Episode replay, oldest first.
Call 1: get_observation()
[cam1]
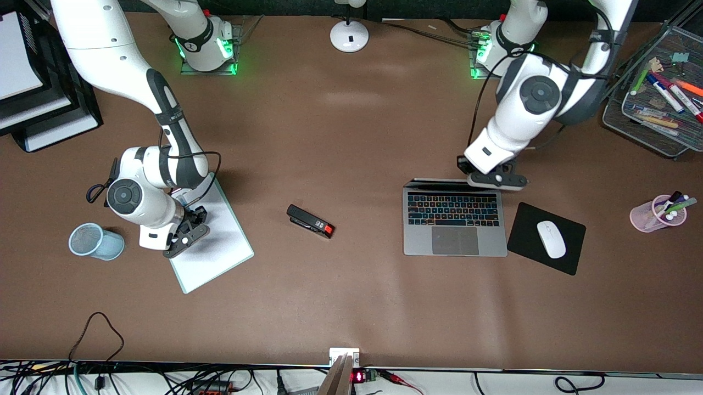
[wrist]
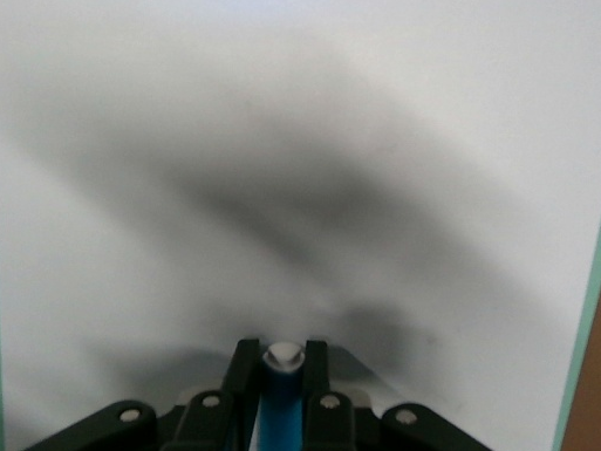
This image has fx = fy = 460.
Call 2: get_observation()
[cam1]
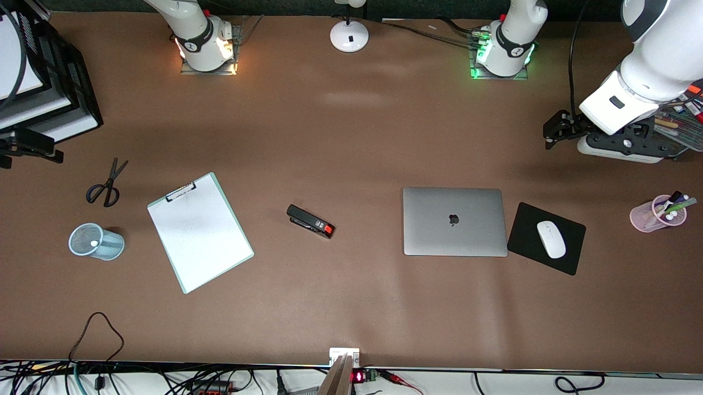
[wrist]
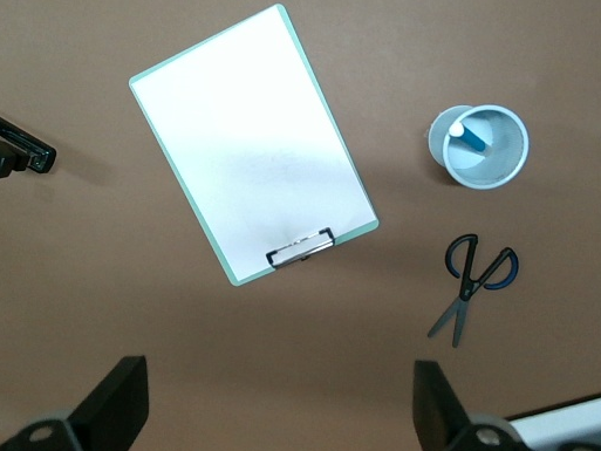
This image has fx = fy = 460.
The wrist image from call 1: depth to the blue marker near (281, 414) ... 150 millimeters
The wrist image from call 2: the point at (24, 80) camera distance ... 597 millimeters
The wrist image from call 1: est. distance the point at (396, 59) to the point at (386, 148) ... 29 millimeters
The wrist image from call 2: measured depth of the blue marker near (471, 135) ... 482 millimeters
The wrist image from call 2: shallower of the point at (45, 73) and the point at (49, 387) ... the point at (45, 73)
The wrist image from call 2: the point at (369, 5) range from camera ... 533 millimeters
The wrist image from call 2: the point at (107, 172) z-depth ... 619 millimeters
